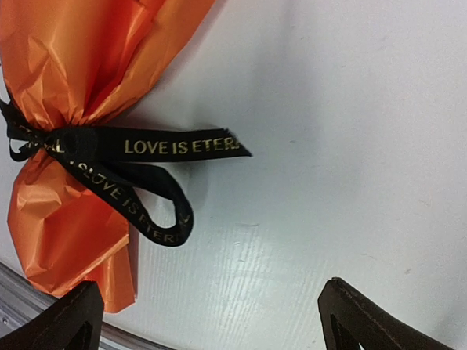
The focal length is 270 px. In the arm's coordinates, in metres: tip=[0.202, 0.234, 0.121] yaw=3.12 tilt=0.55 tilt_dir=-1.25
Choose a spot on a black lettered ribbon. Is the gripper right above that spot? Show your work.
Black lettered ribbon: at (99, 156)
Going straight down, the gripper lands at: (243, 233)
Gap right in the image ≈ -0.098 m
Gap up in the image ≈ 0.061 m
Image right, in the arm's axes = (cos(yaw), sin(yaw)) = (cos(3.12), sin(3.12)) = (-1.000, 0.022)
Image up, in the arm's axes = (-sin(yaw), cos(yaw)) = (-0.022, -1.000)
Move = gap right × image right + gap up × image up = -0.098 × (-1.000, 0.022) + 0.061 × (-0.022, -1.000) = (0.097, -0.063) m
New position = tip + move = (0.202, 0.234) + (0.097, -0.063) = (0.299, 0.171) m
Distance to move = √(0.097² + (-0.063)²) = 0.116 m
Lined up (within 0.02 m)? 0.116 ≥ 0.02, so no
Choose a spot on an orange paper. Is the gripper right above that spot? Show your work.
Orange paper: at (88, 41)
Going straight down, the gripper lands at: (243, 233)
Gap right in the image ≈ -0.093 m
Gap up in the image ≈ 0.137 m
Image right, in the arm's axes = (cos(yaw), sin(yaw)) = (cos(3.12), sin(3.12)) = (-1.000, 0.022)
Image up, in the arm's axes = (-sin(yaw), cos(yaw)) = (-0.022, -1.000)
Move = gap right × image right + gap up × image up = -0.093 × (-1.000, 0.022) + 0.137 × (-0.022, -1.000) = (0.090, -0.139) m
New position = tip + move = (0.202, 0.234) + (0.090, -0.139) = (0.292, 0.095) m
Distance to move = √(0.090² + (-0.139)²) = 0.166 m
Lined up (within 0.02 m)? 0.166 ≥ 0.02, so no
